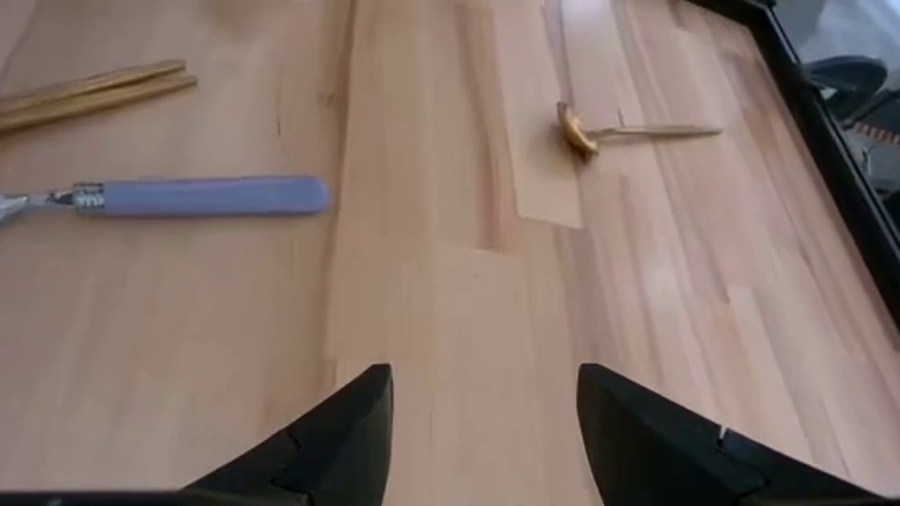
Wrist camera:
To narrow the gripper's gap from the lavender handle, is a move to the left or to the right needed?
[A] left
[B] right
A
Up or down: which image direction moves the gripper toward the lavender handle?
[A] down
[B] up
B
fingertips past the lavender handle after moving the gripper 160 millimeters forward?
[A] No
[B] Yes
B
